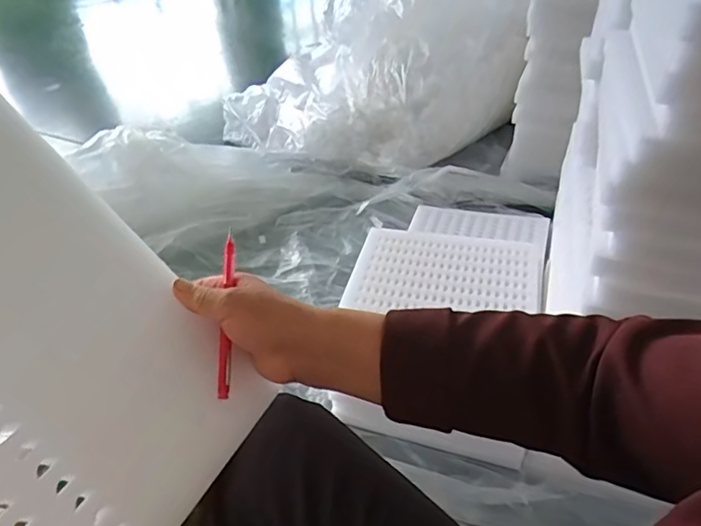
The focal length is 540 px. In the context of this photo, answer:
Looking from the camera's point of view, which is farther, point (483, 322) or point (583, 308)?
point (583, 308)

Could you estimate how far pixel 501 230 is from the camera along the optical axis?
1.452 m

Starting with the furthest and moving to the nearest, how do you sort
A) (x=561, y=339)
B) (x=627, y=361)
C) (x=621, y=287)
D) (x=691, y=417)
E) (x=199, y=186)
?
(x=199, y=186) > (x=621, y=287) > (x=561, y=339) > (x=627, y=361) > (x=691, y=417)

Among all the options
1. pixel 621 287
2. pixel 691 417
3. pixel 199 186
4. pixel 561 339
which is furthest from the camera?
pixel 199 186

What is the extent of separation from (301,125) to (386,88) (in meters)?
0.298

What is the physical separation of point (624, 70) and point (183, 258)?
103.9 cm

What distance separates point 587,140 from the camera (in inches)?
35.25

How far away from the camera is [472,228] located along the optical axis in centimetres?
148.5

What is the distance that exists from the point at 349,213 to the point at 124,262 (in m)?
1.174

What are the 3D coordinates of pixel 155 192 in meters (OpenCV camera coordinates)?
(-0.558, -0.201, 1.531)

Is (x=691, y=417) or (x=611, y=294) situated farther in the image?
(x=611, y=294)

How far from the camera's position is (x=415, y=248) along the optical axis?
1063mm

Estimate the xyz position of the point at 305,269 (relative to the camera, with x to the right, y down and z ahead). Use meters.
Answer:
(-0.114, 0.016, 1.370)

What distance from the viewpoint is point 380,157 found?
166.7 centimetres

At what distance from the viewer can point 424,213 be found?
149.0cm

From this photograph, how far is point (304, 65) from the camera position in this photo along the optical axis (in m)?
2.147

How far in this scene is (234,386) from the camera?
41.4 cm

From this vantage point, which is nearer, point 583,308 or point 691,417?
point 691,417

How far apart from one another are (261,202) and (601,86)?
3.216ft

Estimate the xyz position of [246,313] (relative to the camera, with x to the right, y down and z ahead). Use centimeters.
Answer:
(-7.5, 3.6, 38.3)

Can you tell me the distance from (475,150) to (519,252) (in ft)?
2.702

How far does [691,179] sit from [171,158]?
1.341 m

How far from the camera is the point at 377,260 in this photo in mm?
1053
